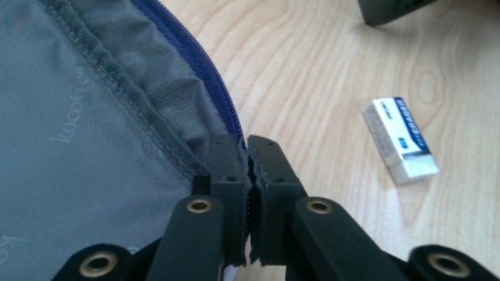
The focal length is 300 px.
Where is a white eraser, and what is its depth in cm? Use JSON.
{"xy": [400, 143], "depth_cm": 14.2}
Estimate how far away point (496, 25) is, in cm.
20.4
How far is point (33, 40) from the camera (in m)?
0.15
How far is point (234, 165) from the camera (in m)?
0.09
